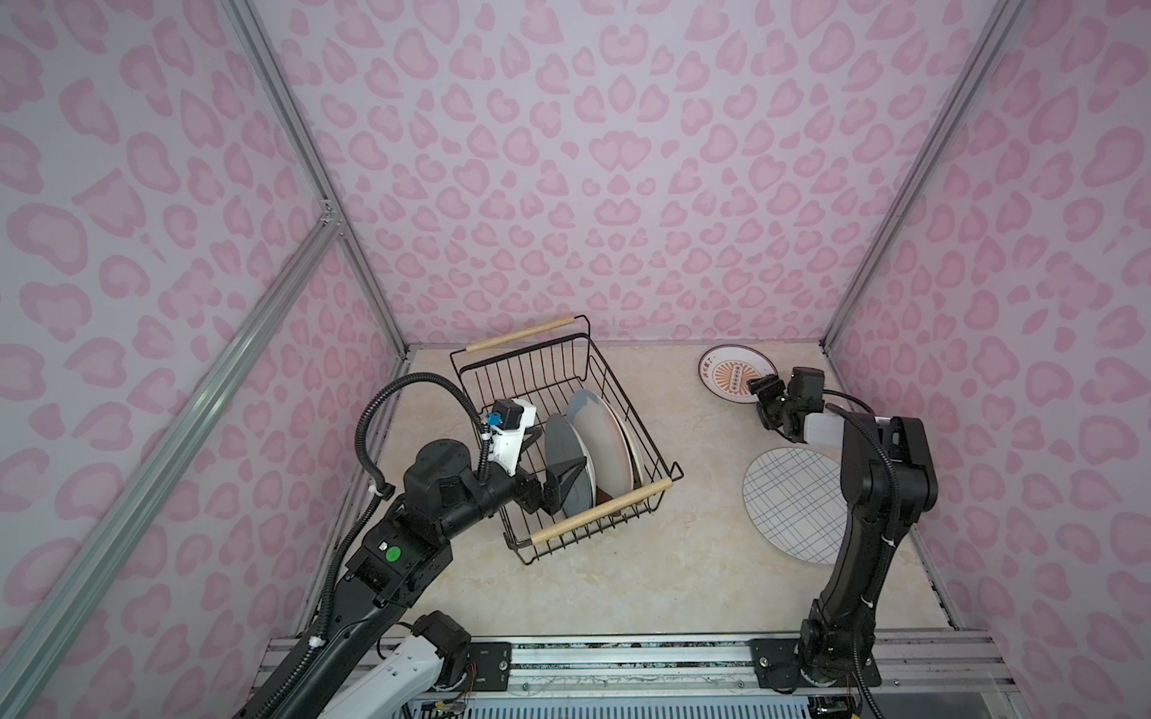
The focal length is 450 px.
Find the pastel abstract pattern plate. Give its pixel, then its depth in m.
(608, 432), 0.807 m
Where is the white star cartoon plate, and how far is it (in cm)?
(629, 445), 78.5 cm
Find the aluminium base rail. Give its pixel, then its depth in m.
(656, 666), 0.758 m
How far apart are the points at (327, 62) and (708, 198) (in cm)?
74.1
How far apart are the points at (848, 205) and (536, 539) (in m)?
0.937
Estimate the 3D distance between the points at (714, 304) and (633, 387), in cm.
30.5
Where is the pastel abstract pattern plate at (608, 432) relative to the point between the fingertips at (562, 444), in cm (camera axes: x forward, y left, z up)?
15.4, -7.3, 0.1
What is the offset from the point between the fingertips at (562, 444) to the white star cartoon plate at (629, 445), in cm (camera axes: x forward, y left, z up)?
13.2, -11.0, -1.9
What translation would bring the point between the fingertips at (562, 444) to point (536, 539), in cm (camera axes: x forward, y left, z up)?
4.0, 4.2, -15.2
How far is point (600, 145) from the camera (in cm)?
88.1
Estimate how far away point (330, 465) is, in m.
0.962
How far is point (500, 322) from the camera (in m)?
1.206
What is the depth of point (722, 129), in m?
0.862
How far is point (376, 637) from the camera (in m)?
0.460
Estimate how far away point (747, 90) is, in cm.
81.2
